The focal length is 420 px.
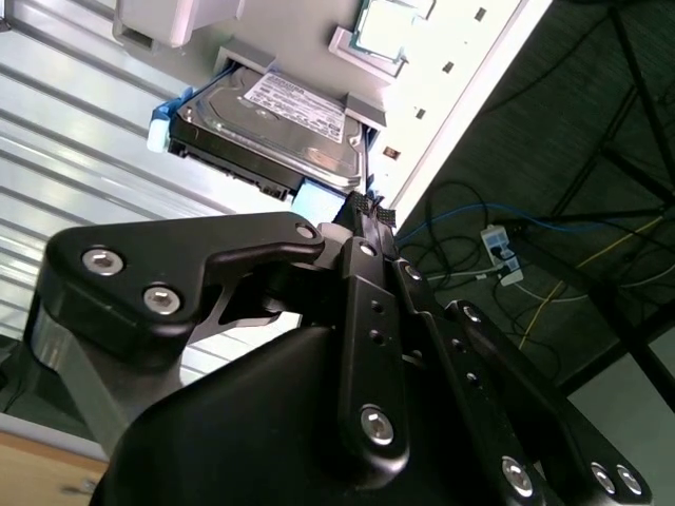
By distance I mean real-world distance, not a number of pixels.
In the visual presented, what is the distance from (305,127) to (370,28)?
0.336 feet

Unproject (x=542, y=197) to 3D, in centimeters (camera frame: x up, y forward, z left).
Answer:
(15.7, 122.0, -60.8)

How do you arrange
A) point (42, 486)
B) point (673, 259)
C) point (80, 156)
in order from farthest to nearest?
point (673, 259) > point (42, 486) > point (80, 156)

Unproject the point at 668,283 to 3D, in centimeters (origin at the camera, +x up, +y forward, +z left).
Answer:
(-10.5, 135.1, -108.9)

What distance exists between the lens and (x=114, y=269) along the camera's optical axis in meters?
0.07

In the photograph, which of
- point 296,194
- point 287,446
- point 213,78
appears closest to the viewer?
point 287,446

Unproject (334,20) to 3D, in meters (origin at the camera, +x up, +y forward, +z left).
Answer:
(0.164, 0.295, 0.001)

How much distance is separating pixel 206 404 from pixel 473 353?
0.194 ft

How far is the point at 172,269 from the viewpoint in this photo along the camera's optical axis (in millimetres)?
78

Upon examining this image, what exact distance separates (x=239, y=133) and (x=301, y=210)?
47mm

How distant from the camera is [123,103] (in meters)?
0.34

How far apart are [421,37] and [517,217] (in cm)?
108.5

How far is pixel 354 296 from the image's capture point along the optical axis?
9.4 centimetres

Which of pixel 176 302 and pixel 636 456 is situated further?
pixel 636 456

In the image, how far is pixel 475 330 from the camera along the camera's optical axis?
11.2cm

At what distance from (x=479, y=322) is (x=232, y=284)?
0.225ft

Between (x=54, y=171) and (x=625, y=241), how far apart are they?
1.47 m

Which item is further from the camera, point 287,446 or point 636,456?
point 636,456

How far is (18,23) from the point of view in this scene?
0.31 m

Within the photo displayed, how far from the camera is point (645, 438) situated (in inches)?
51.36

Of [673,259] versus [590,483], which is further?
[673,259]

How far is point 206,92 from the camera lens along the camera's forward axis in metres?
0.22

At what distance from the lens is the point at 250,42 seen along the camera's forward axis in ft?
1.00
